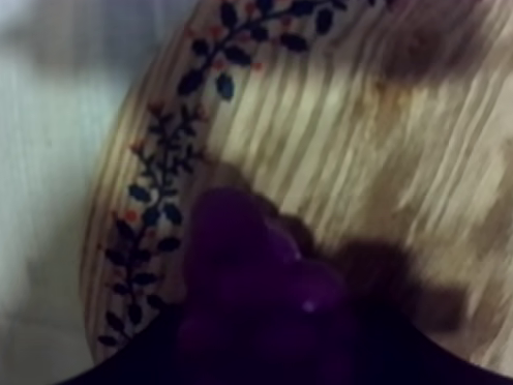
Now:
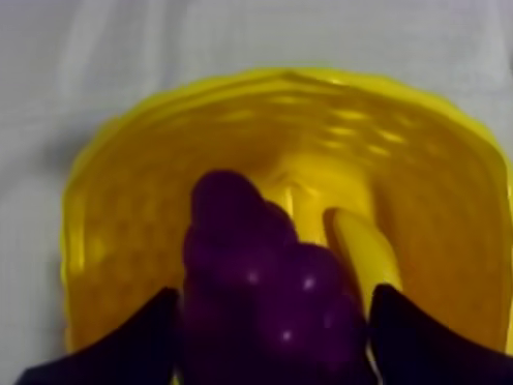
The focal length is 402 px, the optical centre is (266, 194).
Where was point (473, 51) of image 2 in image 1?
out of view
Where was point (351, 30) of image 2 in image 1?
out of view
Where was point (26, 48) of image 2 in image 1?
out of view
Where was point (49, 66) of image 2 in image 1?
out of view
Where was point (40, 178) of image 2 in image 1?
out of view
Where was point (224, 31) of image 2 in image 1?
out of view
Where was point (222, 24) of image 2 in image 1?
out of view
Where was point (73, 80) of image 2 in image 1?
out of view
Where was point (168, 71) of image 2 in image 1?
out of view
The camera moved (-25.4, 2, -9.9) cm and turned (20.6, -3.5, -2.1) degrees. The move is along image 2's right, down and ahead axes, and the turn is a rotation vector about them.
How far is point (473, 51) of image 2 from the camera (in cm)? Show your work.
Same point in image 1: out of view, so can't triangulate
Estimated depth: about 25.7 cm
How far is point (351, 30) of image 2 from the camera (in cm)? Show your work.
Same point in image 1: out of view, so can't triangulate
Estimated depth: about 26.8 cm
